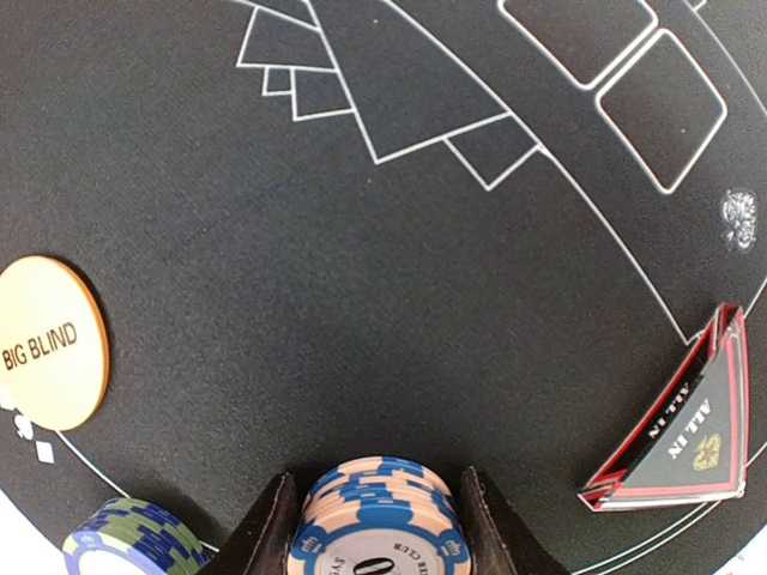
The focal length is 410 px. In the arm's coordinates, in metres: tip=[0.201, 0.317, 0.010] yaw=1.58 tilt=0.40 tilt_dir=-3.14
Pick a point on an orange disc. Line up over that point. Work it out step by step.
Orange disc: pixel (54, 347)
Going straight down, the gripper lands at: (378, 493)
Error right in the image ≈ -0.086 m
Error up in the image ≈ 0.036 m
Image right, in the arm's axes = (cos(yaw), sin(yaw)) = (cos(1.58), sin(1.58)) = (-0.009, 1.000)
Image up, in the arm's axes = (-sin(yaw), cos(yaw)) = (-1.000, -0.009)
Move = error right · image right + error up · image up = -0.086 · (-0.009, 1.000) + 0.036 · (-1.000, -0.009) = (-0.035, -0.086) m
New position = tip + move = (0.201, 0.317) + (-0.035, -0.086) = (0.166, 0.231) m
Distance to move = √((-0.035)² + (-0.086)²) = 0.093 m
Already lined up (within 0.02 m)? 0.093 ≥ 0.02, so no
